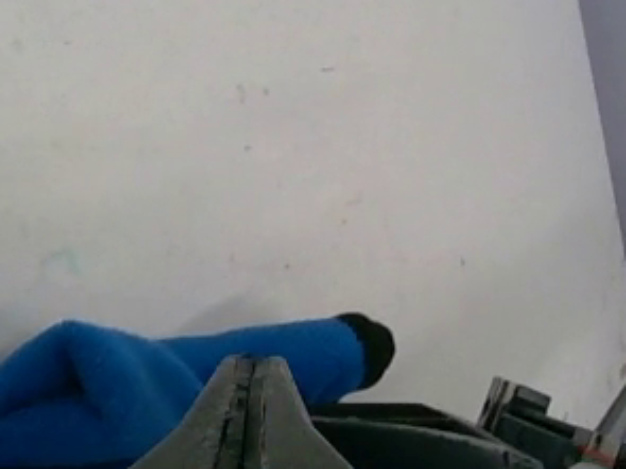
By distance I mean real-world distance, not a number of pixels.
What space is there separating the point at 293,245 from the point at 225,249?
0.131 ft

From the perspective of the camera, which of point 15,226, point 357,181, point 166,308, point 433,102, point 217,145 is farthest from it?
point 433,102

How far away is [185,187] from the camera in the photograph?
28.0 cm

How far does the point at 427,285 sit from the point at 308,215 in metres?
0.101

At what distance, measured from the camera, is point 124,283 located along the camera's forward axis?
25.3cm

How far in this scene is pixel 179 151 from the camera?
279 millimetres

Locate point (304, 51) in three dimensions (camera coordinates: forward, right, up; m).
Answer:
(0.346, -0.004, 0.076)

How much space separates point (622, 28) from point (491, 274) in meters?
0.354

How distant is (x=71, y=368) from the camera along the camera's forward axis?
20.1 cm

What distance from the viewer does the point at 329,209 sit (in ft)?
1.144

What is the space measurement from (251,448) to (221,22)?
23.2 cm

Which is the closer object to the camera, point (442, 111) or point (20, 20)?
point (20, 20)

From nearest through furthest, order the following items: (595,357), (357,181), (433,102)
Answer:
(357,181)
(433,102)
(595,357)

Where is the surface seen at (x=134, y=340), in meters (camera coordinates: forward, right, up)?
(0.211, -0.046, -0.027)

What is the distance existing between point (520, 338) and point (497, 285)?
0.044m

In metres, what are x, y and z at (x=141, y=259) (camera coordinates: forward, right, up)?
(0.260, -0.054, -0.008)

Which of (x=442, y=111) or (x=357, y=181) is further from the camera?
(x=442, y=111)

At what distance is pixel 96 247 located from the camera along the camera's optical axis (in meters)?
0.246

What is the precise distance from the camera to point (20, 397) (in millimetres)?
202

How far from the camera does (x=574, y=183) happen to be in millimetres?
615

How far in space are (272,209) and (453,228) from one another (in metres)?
0.155

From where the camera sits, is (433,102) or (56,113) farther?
(433,102)

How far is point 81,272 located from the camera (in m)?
0.240
